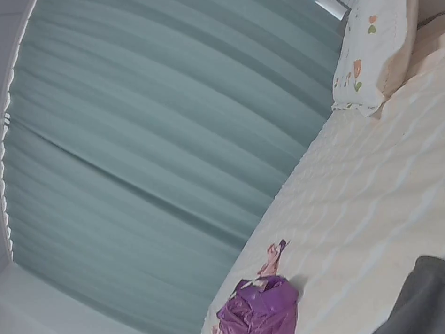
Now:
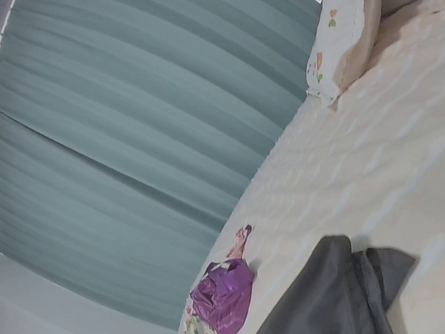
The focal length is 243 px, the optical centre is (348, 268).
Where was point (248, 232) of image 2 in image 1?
[282, 247]
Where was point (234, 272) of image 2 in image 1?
[275, 290]
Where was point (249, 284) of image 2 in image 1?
[293, 303]
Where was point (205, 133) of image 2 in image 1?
[226, 150]
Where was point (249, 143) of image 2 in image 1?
[270, 161]
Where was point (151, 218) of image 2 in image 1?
[169, 236]
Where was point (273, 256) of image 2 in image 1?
[324, 271]
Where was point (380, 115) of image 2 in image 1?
out of view
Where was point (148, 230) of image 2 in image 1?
[166, 248]
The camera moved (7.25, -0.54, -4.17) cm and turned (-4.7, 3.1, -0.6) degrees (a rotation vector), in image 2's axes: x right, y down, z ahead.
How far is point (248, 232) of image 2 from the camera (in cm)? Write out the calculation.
Same point in image 1: (282, 247)
Lens distortion: too large to triangulate
Estimated depth ≈ 63.4 cm
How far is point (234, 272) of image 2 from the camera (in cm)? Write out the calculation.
Same point in image 1: (275, 290)
Lens distortion: too large to triangulate
Estimated depth ≈ 41.1 cm
